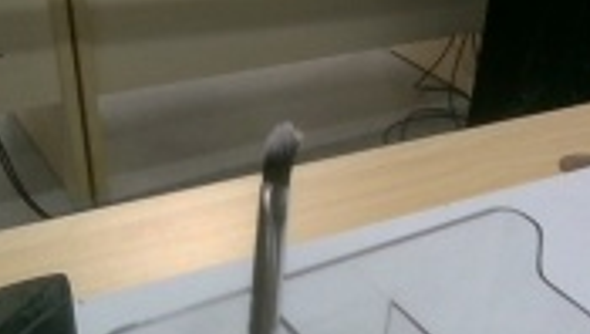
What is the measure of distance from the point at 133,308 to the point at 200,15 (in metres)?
1.264

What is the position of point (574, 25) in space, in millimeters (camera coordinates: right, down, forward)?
(566, -285, 1474)

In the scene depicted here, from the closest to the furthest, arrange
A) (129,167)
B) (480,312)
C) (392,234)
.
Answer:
1. (480,312)
2. (392,234)
3. (129,167)

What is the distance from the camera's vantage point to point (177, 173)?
1666mm

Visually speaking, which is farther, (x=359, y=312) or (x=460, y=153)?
(x=460, y=153)

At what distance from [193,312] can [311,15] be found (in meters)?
1.540

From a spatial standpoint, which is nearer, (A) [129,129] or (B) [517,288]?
(B) [517,288]

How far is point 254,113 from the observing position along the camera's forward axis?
1.938m

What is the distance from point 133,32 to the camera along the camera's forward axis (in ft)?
4.794

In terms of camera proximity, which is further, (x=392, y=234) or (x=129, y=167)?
(x=129, y=167)

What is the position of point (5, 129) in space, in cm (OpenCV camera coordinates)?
(-67.2, -8.1, 177.3)

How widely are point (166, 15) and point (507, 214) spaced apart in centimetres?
134.3

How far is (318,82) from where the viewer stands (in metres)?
2.130

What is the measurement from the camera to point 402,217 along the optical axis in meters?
0.391

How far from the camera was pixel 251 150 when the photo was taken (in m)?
1.776

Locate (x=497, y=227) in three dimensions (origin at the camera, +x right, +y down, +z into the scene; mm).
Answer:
(60, 18, 211)

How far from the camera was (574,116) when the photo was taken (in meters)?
0.570

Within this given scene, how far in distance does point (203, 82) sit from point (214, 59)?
0.456m

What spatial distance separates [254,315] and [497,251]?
84 mm

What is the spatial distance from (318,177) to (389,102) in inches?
64.20

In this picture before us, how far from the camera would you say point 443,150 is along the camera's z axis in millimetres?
508

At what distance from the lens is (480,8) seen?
1927 mm

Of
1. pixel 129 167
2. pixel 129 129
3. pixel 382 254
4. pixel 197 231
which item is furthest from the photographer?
pixel 129 129
